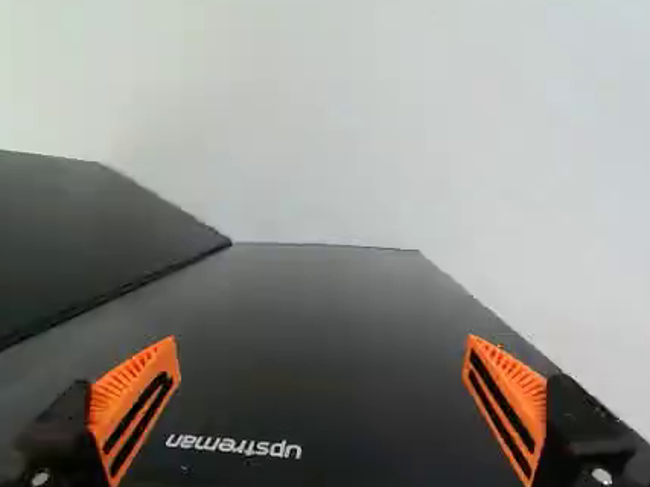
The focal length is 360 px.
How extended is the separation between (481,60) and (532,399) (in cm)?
90.6

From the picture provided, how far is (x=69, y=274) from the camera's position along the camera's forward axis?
42.5cm

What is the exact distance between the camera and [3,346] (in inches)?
11.40

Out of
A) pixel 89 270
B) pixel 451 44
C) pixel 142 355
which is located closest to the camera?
pixel 142 355

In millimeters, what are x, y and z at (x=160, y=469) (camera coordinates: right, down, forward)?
(-76, 104, 159)

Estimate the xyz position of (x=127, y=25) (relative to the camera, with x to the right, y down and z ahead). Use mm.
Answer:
(-476, -525, 892)

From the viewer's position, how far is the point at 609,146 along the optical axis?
857 mm

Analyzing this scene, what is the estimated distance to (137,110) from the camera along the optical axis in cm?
91.7

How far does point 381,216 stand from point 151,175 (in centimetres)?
59.5

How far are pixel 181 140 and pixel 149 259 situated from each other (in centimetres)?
45.4

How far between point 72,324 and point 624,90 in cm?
112.8

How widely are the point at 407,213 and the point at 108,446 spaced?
845 mm

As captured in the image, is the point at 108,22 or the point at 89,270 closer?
the point at 89,270

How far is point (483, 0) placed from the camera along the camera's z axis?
32.89 inches

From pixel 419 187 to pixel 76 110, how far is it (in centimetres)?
88.4

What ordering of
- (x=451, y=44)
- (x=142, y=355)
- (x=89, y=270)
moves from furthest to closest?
(x=451, y=44) > (x=89, y=270) > (x=142, y=355)

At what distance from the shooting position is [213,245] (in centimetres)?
81.2

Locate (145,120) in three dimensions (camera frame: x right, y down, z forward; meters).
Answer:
(-0.448, -0.305, 0.919)

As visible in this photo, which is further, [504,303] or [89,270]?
[504,303]

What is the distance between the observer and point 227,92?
0.894 metres

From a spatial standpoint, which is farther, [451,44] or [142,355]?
[451,44]

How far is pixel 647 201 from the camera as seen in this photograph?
2.840ft

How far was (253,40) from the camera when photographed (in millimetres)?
875
